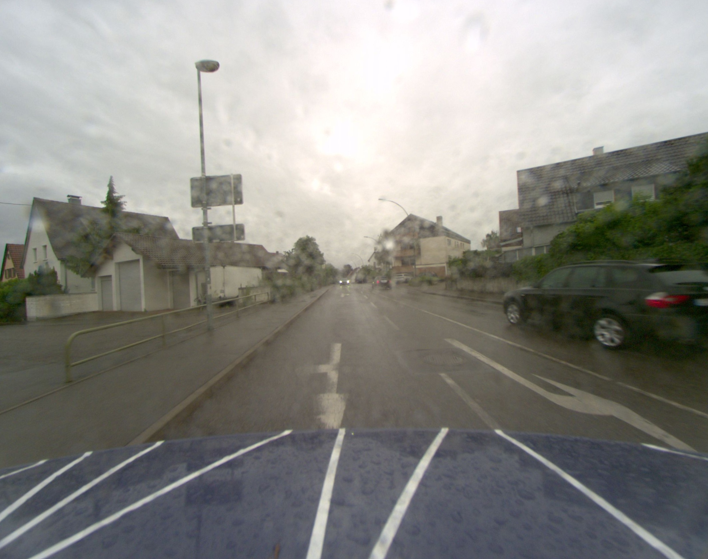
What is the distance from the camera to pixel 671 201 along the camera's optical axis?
872cm

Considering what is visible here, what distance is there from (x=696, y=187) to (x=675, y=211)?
90cm

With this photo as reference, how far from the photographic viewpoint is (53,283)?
65.3 feet

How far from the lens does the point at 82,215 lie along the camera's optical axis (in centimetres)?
2773

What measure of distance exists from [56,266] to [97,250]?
13.6 ft

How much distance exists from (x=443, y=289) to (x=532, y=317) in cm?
1590

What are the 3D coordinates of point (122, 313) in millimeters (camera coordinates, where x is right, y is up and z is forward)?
(-14848, -2202, 18957)

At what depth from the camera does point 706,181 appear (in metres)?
8.20

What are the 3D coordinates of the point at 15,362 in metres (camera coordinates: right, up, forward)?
(-8.35, -2.04, 7.20)

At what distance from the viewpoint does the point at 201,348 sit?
274 inches

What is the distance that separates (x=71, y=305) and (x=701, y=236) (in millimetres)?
31413

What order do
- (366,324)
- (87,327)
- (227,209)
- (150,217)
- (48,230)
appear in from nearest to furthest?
1. (227,209)
2. (366,324)
3. (87,327)
4. (48,230)
5. (150,217)

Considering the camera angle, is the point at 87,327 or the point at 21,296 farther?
the point at 21,296

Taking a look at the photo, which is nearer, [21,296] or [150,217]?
[21,296]

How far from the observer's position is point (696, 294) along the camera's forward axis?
4.59 metres

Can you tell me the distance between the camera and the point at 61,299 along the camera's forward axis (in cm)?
2012

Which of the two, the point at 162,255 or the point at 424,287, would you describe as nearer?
the point at 162,255

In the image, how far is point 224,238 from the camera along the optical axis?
8854mm

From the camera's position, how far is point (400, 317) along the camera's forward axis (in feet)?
36.4

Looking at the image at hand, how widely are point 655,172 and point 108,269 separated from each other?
33779 mm

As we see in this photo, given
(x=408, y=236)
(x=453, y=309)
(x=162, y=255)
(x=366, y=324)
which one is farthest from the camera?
(x=408, y=236)

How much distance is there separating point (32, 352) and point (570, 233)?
18006 mm

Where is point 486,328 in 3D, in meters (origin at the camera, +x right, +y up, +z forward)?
(3.64, -1.36, 8.57)
